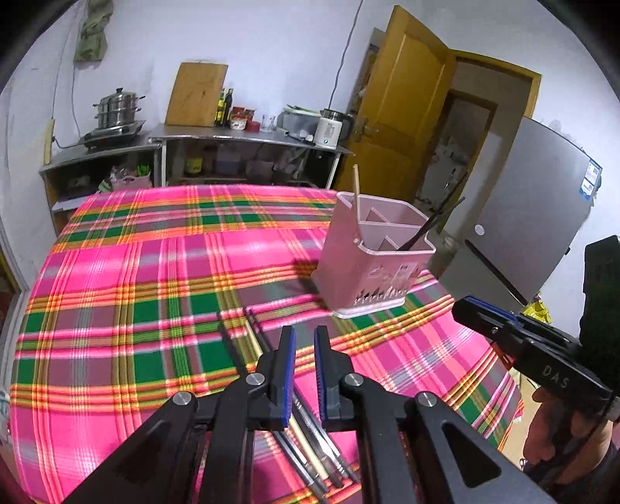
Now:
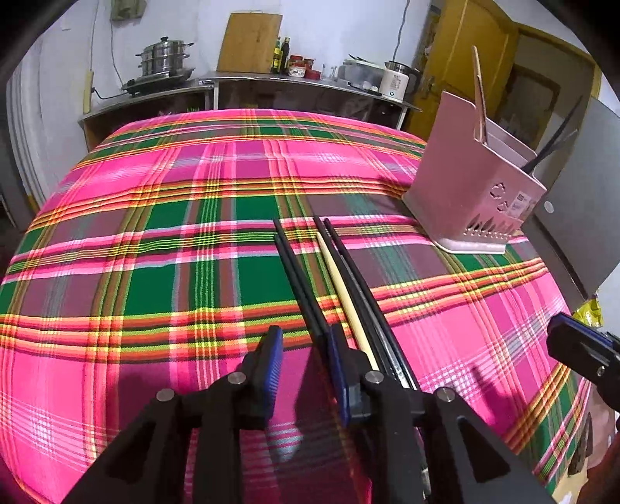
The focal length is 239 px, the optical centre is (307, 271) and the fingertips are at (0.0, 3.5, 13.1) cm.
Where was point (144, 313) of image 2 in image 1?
[148, 381]
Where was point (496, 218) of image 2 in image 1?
[383, 286]
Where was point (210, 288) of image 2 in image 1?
[185, 364]
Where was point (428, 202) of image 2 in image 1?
[328, 282]
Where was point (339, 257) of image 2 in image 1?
[259, 337]
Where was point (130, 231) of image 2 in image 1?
[123, 325]
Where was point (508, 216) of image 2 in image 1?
[396, 281]
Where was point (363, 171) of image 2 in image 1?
[281, 258]
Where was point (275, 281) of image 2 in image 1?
[222, 357]
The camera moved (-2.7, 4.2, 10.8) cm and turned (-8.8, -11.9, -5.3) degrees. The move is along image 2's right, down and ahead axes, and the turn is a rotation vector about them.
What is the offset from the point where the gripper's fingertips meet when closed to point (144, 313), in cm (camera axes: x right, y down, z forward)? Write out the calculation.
Match in image 1: (148, 381)
Lens distortion: too large to triangulate
Depth by eye ≈ 12.0 cm
Right of the camera ≈ -10.0 cm
Down from the camera ≈ 2.6 cm
From the fingertips = (right, down, depth) - fingertips = (-10.0, 2.6, 12.0) - (0.0, 3.5, 13.1) = (-10.0, -0.9, -1.1) cm
Between the fingers? no
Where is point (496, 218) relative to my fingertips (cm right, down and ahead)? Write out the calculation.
Match in image 1: (383, 286)
Lens distortion: too large to triangulate
Depth by eye ≈ 18.6 cm
Right of the camera ≈ 19.7 cm
Down from the camera ≈ -5.5 cm
From the fingertips = (right, down, depth) - fingertips = (19.7, -5.5, 18.6) - (0.0, 3.5, 13.1) = (19.7, -9.0, 5.5) cm
Between the fingers? no
